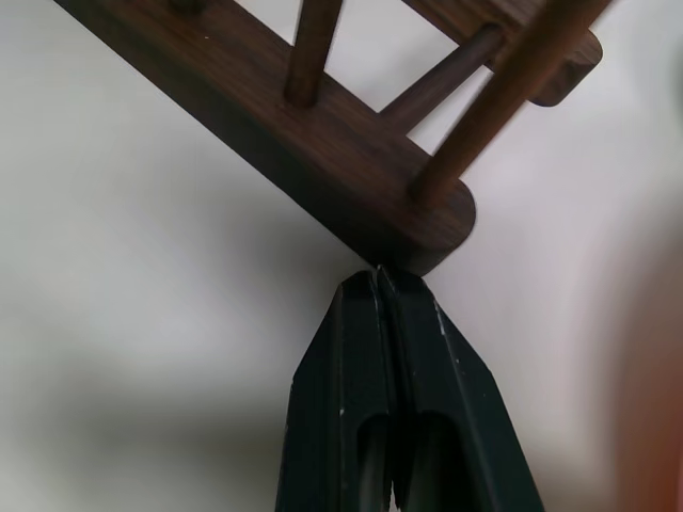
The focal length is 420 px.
Q1. In terms of depth, which comes first from the camera: the surface at (560, 31) or the surface at (519, 281)? Return JSON.
A1. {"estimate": "surface at (560, 31)"}

Q2. Seen from the camera, which is farther off, the surface at (207, 417) or the surface at (106, 66)? Return JSON.
A2. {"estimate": "surface at (106, 66)"}

Q3. Check which of the surface at (114, 225) and the surface at (471, 28) is farther from the camera. Return JSON.
A3. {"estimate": "surface at (471, 28)"}

Q4. The surface at (157, 232) is how far from the camera? (in inches) Return JSON.
A4. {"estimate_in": 3.9}

Q5. Measure how far the surface at (114, 225) and the surface at (560, 31) are from each other. (in inches) Return JSON.
A5. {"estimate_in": 3.7}

